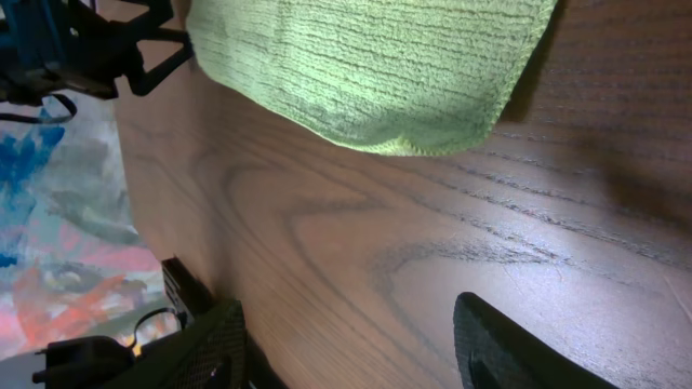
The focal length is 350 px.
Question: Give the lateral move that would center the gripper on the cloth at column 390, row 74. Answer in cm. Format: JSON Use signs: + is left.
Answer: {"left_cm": -2.1}

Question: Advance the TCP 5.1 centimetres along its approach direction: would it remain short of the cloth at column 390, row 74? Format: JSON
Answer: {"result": true}

